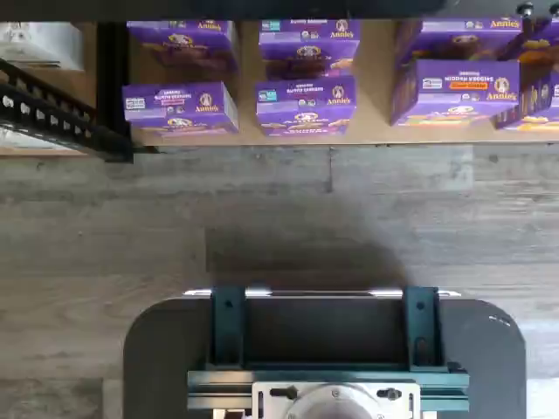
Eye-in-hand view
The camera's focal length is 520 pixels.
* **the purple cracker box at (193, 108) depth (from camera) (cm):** 72.3
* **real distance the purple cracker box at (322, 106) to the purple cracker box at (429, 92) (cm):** 14.4
